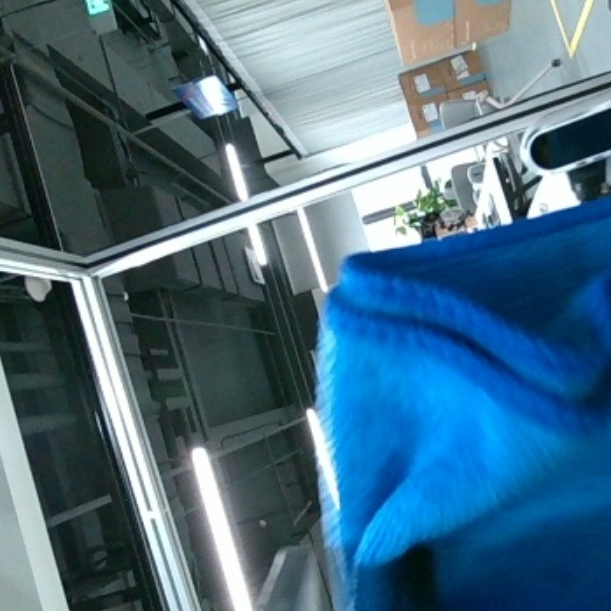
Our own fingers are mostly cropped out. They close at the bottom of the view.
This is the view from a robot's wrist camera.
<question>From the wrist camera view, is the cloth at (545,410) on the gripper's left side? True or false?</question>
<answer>false</answer>
